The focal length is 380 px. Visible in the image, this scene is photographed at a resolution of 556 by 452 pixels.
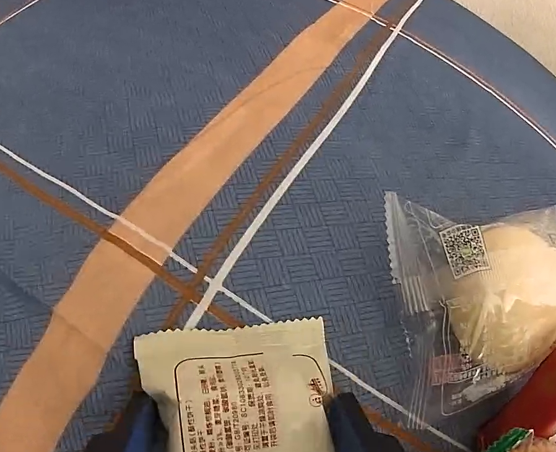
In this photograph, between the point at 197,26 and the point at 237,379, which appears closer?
the point at 237,379

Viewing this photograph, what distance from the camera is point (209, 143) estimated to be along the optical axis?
160 mm

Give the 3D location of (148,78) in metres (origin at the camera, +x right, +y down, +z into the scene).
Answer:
(-0.062, -0.077, 0.174)

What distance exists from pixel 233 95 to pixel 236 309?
10.5 cm

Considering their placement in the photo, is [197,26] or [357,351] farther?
[197,26]

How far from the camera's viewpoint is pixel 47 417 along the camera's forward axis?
9.8 centimetres

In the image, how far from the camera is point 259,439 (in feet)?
0.315

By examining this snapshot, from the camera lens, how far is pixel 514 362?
11.2cm

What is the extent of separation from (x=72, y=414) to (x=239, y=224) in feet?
0.300

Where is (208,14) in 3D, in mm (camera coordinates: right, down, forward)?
(-39, -134, 209)

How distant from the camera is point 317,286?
0.139 metres

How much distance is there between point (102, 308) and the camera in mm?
119

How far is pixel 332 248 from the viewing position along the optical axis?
0.484 ft

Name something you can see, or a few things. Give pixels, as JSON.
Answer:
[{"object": "clear-wrapped white bun", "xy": [508, 293]}]

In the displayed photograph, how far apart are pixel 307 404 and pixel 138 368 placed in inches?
2.22

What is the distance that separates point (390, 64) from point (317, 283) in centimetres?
15.5

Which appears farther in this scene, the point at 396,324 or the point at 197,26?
the point at 197,26

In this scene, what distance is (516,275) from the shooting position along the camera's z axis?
0.112m
